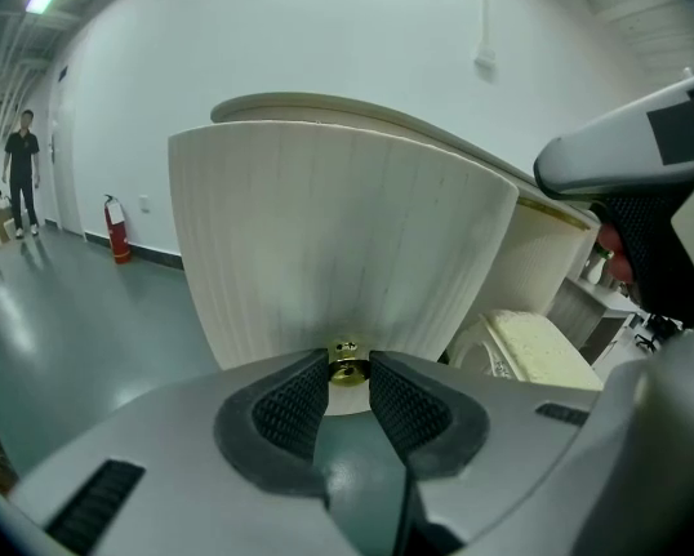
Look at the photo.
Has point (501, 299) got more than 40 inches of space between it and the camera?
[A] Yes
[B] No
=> [B] No
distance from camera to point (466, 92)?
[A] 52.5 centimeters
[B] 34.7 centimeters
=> [A] 52.5 centimeters
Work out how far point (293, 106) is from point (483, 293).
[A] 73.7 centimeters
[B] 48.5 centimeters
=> [A] 73.7 centimeters
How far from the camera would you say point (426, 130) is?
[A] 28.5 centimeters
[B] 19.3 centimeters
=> [B] 19.3 centimeters
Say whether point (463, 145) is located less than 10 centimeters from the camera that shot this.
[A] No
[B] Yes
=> [A] No
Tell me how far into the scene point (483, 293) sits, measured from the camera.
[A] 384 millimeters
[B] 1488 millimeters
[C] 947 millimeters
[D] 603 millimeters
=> [D] 603 millimeters
